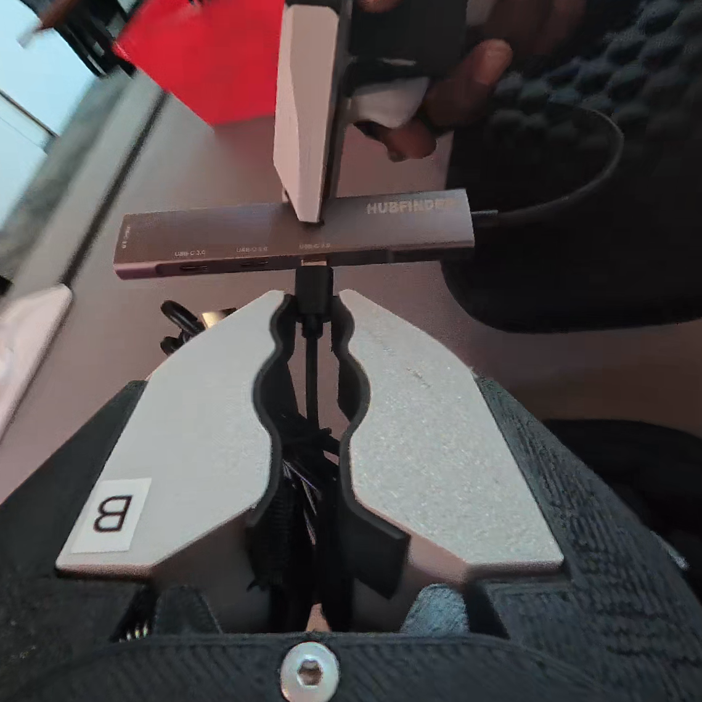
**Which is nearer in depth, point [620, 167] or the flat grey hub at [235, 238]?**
The flat grey hub at [235, 238] is closer to the camera.

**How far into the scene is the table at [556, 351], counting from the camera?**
18.9 centimetres, roughly.

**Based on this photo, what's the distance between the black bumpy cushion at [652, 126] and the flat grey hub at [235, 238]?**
Looks like 15.7 centimetres.

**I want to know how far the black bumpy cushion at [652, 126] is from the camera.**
It's about 18.7 centimetres away.

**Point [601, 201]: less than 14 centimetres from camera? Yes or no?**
No.

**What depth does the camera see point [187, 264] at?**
Close to 14.5 centimetres.

